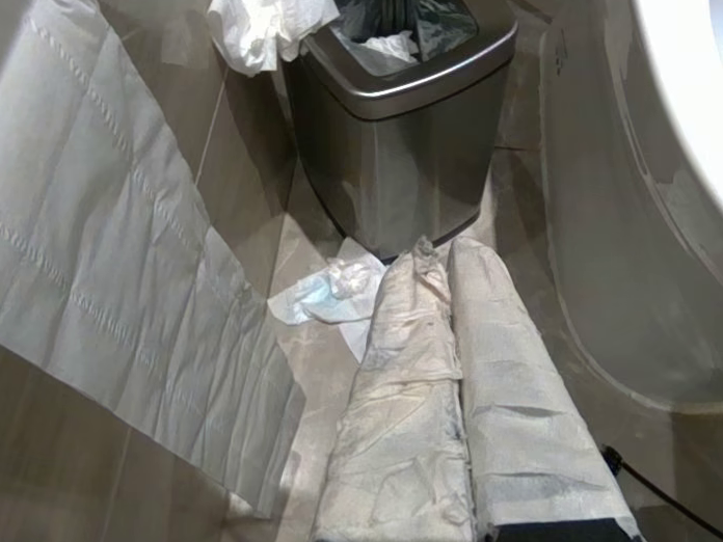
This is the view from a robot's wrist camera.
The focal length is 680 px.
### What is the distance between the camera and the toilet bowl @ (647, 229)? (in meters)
0.455 meters.

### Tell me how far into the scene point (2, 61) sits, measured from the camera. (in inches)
6.8 inches.

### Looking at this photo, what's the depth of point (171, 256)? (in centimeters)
27.2 centimeters.

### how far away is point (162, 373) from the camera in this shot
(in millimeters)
282 millimeters.

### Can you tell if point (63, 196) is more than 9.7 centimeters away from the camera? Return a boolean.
True

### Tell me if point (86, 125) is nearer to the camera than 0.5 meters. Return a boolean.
True

